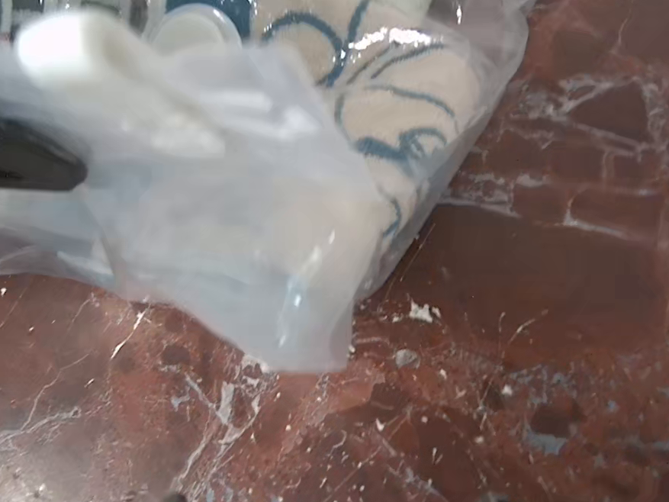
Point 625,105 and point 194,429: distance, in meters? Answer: 0.286 m
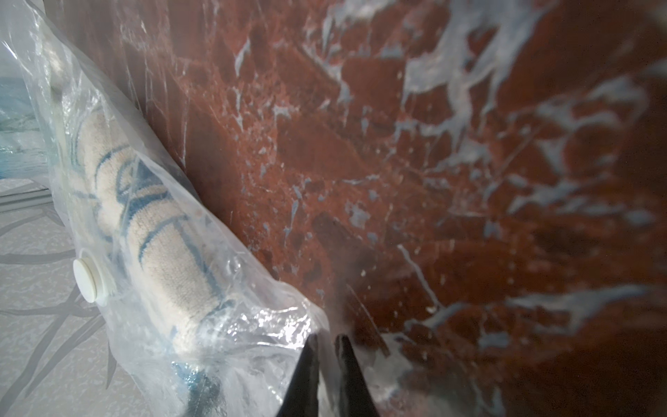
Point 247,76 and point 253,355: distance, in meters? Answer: 0.128 m
